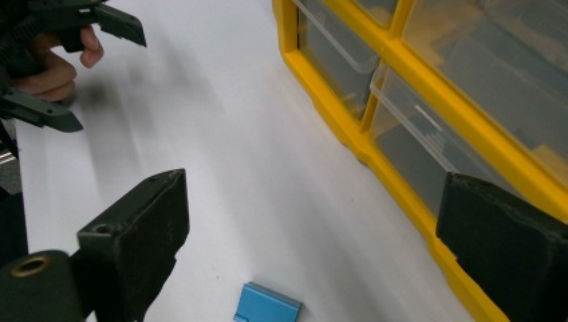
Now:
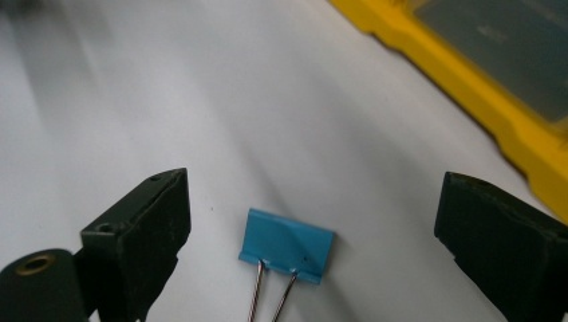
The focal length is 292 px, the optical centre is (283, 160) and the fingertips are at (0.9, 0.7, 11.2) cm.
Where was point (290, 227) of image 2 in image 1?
[271, 301]
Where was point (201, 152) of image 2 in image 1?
[213, 231]
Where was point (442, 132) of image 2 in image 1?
[390, 233]
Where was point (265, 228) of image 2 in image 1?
[254, 299]
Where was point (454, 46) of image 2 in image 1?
[399, 172]
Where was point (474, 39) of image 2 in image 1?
[411, 173]
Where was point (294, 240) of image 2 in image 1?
[272, 310]
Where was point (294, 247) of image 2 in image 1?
[272, 314]
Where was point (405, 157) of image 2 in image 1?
[360, 251]
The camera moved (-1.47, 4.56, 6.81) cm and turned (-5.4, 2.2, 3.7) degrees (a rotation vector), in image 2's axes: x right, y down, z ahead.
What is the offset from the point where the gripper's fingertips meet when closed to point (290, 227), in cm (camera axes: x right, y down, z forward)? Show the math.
Same point in image 1: (271, 301)
Lens distortion: small
Without the rotation = (271, 301) rotated by (5.4, -2.2, -3.7) degrees = (268, 269)
Parallax in y = 269 - 227 = 42 px
Pixels from centre = 269 - 160 = 109 px
Depth = (focal length * move down - pixels from centre * move ahead) / parallax = (292 * 4.56 - 109 * 6.81) / 42 = (1331.52 - 742.29) / 42 = 589.23 / 42 = 14.0 cm
Right of the camera = (x - centre x) * depth / focal length = (290 - 283) * 14.0 / 292 = 0.3 cm
Down from the camera = (y - centre y) * depth / focal length = (227 - 160) * 14.0 / 292 = 3.2 cm
From the fingertips = (right, down, depth) - fingertips = (0.3, 3.2, 14.0) - (0.9, 0.7, 11.2) = (-0.6, 2.5, 2.8) cm
Would the fingertips close on that exact spot? no
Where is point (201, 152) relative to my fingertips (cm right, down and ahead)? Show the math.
Same point in image 1: (213, 231)
Lens distortion: small
Without the rotation = (213, 231) rotated by (5.4, -2.2, -3.7) degrees = (206, 208)
Parallax in y = 208 - 152 = 56 px
Pixels from centre = 208 - 160 = 48 px
Depth = (focal length * move down - pixels from centre * move ahead) / parallax = (292 * 4.56 - 48 * 6.81) / 56 = (1331.52 - 326.88) / 56 = 1004.64 / 56 = 17.9 cm
Right of the camera = (x - centre x) * depth / focal length = (201 - 283) * 17.9 / 292 = -5.0 cm
Down from the camera = (y - centre y) * depth / focal length = (152 - 160) * 17.9 / 292 = -0.5 cm
From the fingertips = (right, down, depth) - fingertips = (-5.0, -0.5, 17.9) - (0.9, 0.7, 11.2) = (-5.9, -1.2, 6.7) cm
Would the fingertips close on that exact spot? no
